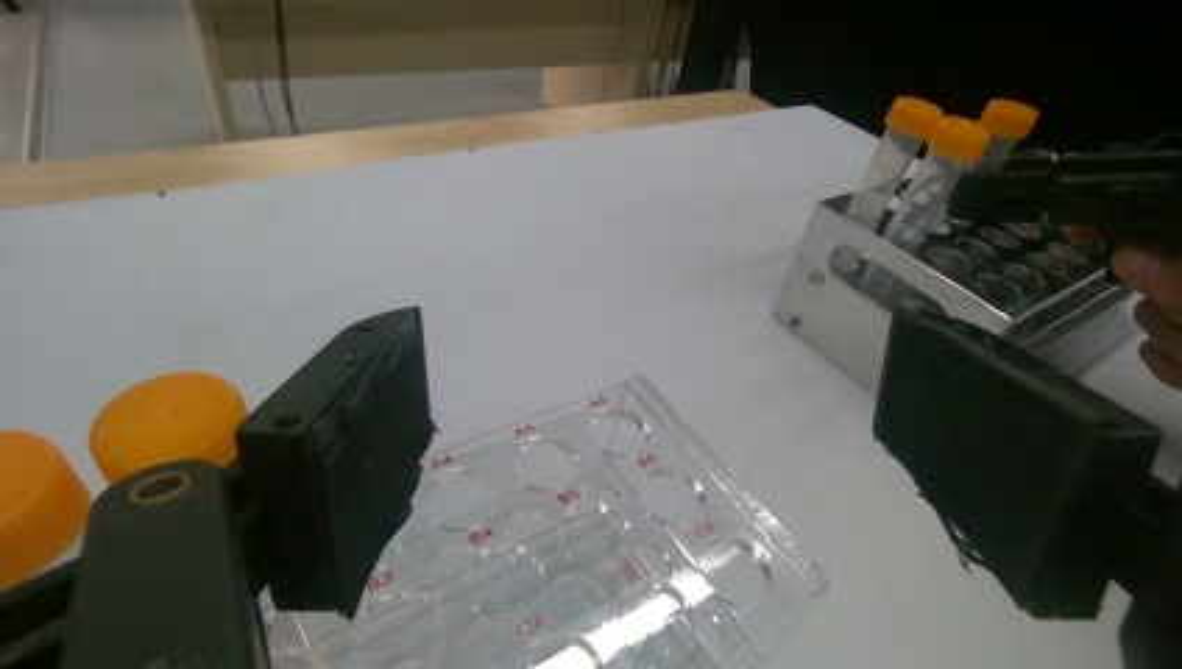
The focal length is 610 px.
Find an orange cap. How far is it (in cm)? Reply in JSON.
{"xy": [43, 491], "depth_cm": 8.2}
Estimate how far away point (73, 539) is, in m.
0.086
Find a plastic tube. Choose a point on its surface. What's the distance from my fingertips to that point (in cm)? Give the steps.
Where the fingertips would meet: pixel (641, 374), depth ≈ 11.4 cm
Plastic tube: pixel (912, 115), depth ≈ 26.0 cm
Forward = object depth - fingertip depth = 26.0 - 11.4 = 14.6 cm
Right of the fingertips ≈ 13.0 cm
Down from the fingertips ≈ -10.2 cm
Distance = sqrt(forward^2 + right^2 + down^2) = sqrt(14.6^2 + 13.0^2 + (-10.2)^2) = 22.0 cm
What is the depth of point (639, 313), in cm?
33.1
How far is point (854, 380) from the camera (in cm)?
31.1
